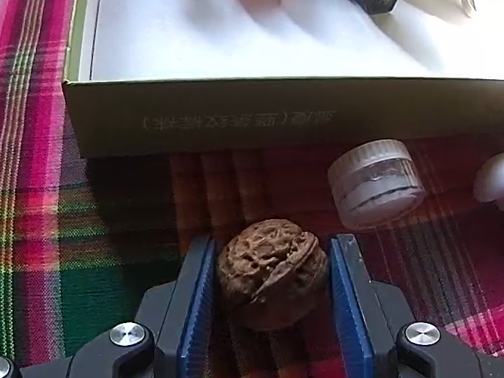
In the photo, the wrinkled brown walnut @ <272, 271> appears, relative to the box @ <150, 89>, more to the right.
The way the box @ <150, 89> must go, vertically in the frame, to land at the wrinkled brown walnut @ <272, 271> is down.
